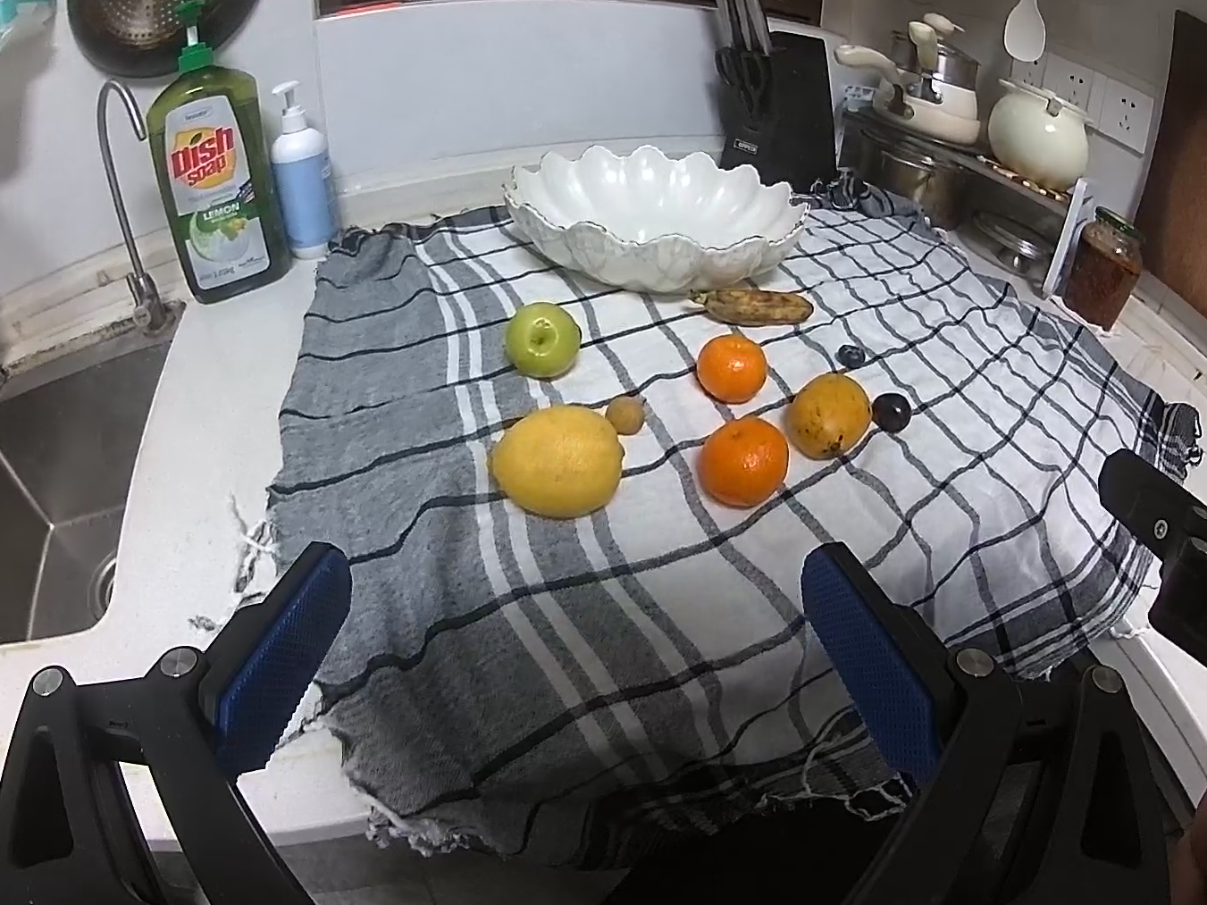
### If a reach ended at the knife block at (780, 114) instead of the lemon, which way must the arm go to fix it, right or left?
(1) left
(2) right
1

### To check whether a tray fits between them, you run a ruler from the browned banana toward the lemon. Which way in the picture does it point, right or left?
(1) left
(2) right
1

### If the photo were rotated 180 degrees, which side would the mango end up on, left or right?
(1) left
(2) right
1

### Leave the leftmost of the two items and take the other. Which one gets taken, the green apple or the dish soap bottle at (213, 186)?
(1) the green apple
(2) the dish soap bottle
1

